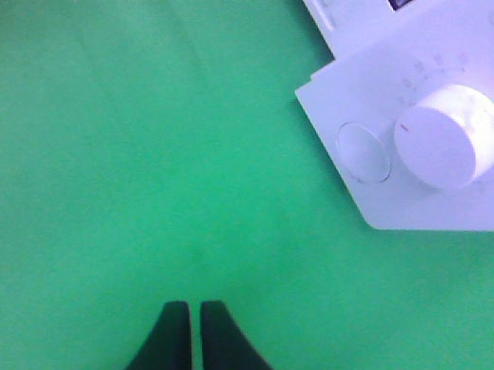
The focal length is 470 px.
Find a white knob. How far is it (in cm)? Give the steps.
Position in the image: (445, 132)
Opposite edges: (424, 98), (477, 177)
Span in pixels = sqrt((477 - 424)**2 + (177 - 98)**2) = 95 px
Actual span ~ 3.5 cm
Depth = focal length * actual span / span in pixels = 470 * 3.5 / 95 = 17.3 cm
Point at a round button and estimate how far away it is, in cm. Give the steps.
Position in the image: (363, 152)
Opposite edges: (339, 131), (386, 178)
Span in pixels = sqrt((386 - 339)**2 + (178 - 131)**2) = 66 px
Actual span ~ 3.3 cm
Depth = focal length * actual span / span in pixels = 470 * 3.3 / 66 = 23.5 cm
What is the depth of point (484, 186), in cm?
18.3
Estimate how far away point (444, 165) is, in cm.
17.7
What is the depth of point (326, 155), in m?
0.286
